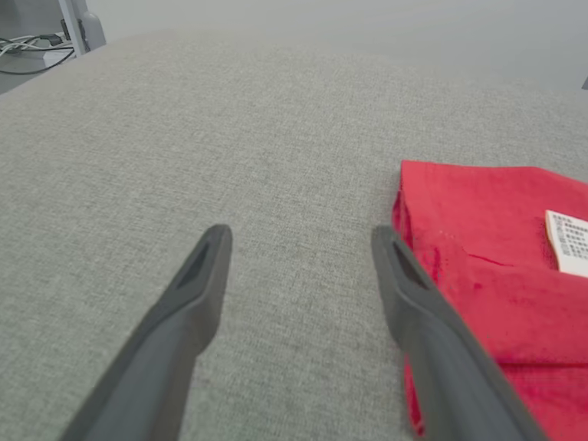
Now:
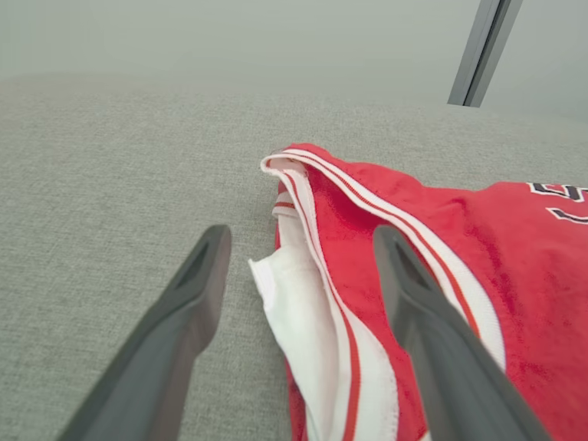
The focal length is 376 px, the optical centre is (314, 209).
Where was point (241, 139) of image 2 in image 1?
[390, 109]
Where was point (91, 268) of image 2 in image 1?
[263, 223]
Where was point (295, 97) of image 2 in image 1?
[437, 70]
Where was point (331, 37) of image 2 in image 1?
[456, 11]
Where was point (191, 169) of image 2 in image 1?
[345, 134]
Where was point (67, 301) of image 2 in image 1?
[244, 252]
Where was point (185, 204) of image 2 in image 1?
[345, 169]
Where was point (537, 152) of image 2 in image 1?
out of view
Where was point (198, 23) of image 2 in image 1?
out of view
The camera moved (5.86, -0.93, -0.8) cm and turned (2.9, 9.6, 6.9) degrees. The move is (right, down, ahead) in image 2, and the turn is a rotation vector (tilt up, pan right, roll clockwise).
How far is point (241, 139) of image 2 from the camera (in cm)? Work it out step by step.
In image 1: (390, 109)
Lens distortion: small
Without the rotation = (390, 109) rotated by (-2.9, -9.6, -6.9) degrees = (315, 126)
Parallax in x = 315 - 241 = 74 px
Pixels from centre = 315 - 314 = 1 px
Depth = (focal length * move right - pixels from centre * move ahead) / parallax = (376 * 5.86 - 1 * (-0.8)) / 74 = (2203.36 - (-0.8)) / 74 = 2204.16 / 74 = 29.8 cm
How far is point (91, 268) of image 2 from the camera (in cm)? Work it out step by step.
In image 1: (263, 223)
Lens distortion: small
Without the rotation = (263, 223) rotated by (-2.9, -9.6, -6.9) degrees = (200, 253)
Parallax in x = 200 - 91 = 109 px
Pixels from centre = 200 - 314 = -114 px
Depth = (focal length * move right - pixels from centre * move ahead) / parallax = (376 * 5.86 - (-114) * (-0.8)) / 109 = (2203.36 - 91.2) / 109 = 2112.16 / 109 = 19.4 cm
